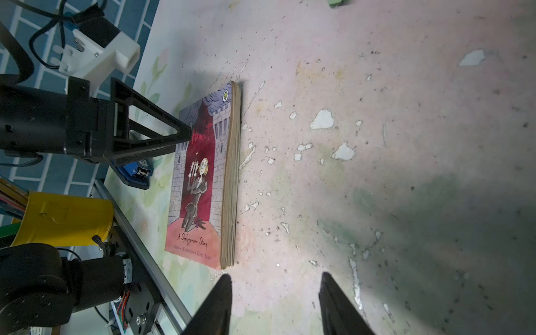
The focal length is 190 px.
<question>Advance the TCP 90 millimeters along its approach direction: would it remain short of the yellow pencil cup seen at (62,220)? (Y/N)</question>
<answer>Y.</answer>
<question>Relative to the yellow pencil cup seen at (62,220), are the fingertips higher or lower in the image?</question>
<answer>Lower.</answer>
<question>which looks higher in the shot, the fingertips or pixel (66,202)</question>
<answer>Pixel (66,202).</answer>
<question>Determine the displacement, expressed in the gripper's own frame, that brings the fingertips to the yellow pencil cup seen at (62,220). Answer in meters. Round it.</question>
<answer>left: 0.36, down: 0.12 and forward: 0.20</answer>
